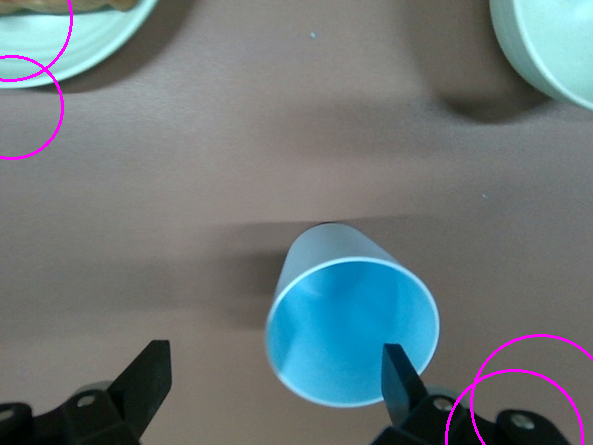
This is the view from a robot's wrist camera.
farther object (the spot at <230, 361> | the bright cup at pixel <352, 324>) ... spot at <230, 361>
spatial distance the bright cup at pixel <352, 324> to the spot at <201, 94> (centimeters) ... 16
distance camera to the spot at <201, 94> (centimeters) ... 20
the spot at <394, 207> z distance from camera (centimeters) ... 23
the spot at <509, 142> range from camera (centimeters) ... 22
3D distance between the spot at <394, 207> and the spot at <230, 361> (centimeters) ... 16
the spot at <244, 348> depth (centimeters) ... 25
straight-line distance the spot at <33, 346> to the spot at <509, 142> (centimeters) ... 34
